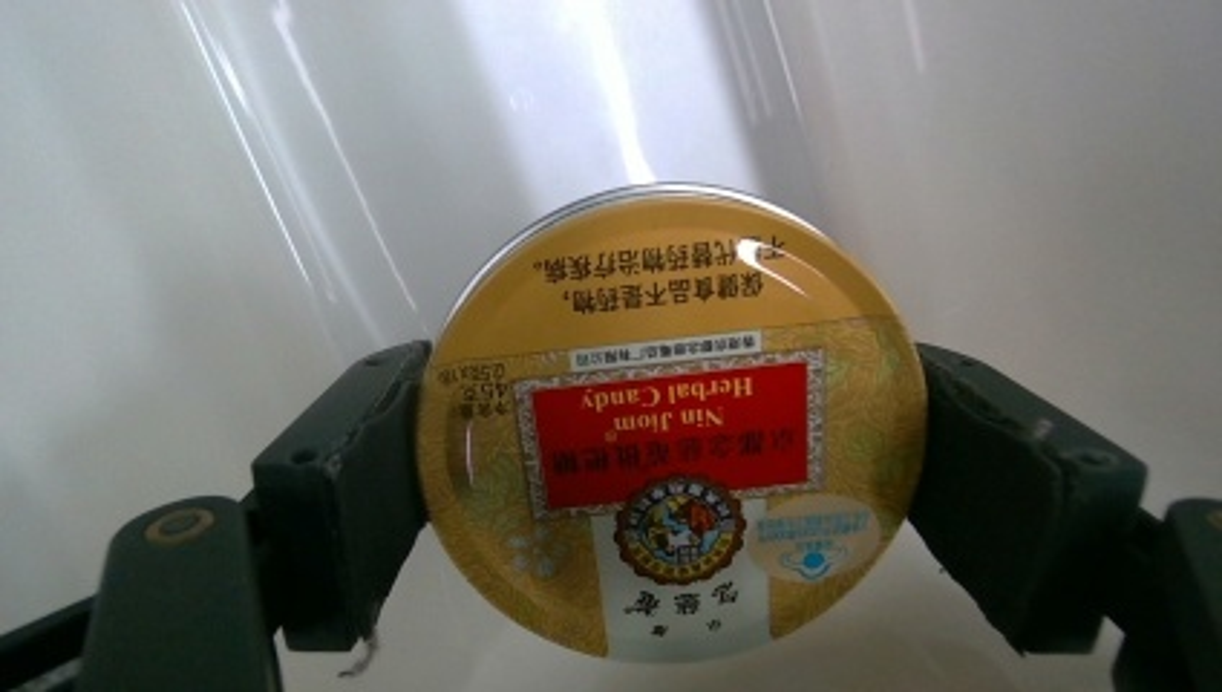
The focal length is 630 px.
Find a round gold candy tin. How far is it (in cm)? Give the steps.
Pixel: (672, 402)
Opposite edges: (419, 422), (923, 422)
Span in the image = 923 - 419 = 504 px
Actual span ≈ 6.7 cm
Depth = focal length × actual span / span in the image = 630 × 6.7 / 504 = 8.4 cm
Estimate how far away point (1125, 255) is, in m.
0.201
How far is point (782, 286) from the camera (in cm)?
7.8
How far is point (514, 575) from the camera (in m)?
0.086
